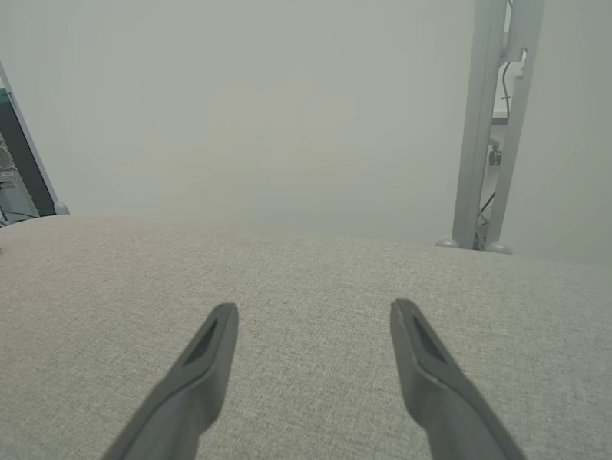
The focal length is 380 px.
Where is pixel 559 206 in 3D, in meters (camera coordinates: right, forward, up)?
(0.340, 0.509, 0.031)

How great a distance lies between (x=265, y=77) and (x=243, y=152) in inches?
5.14

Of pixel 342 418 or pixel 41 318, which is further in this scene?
pixel 41 318

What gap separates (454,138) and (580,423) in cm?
45.1

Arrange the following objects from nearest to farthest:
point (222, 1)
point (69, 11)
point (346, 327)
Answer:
point (346, 327), point (222, 1), point (69, 11)

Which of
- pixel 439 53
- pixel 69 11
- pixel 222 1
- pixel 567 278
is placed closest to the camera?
pixel 567 278

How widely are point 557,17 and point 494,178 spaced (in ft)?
0.630

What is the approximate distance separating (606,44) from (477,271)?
1.183ft

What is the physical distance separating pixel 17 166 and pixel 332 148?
121.9cm

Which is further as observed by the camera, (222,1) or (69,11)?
(69,11)

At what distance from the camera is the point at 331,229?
66.6 centimetres

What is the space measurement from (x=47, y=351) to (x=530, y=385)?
0.257 m

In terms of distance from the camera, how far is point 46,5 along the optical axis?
73.5 centimetres

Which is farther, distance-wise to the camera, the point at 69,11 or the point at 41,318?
the point at 69,11

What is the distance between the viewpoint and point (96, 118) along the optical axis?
0.802m

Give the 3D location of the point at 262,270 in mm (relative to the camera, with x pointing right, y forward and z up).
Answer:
(-33, 281, -30)

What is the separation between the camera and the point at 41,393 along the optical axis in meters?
0.181

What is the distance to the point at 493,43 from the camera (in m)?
0.478

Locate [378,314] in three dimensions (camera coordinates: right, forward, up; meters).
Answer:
(0.042, 0.215, -0.049)

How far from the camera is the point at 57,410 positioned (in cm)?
17.0

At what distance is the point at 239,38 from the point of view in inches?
23.81

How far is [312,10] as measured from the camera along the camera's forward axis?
54.8cm

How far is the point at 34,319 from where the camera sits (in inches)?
9.72
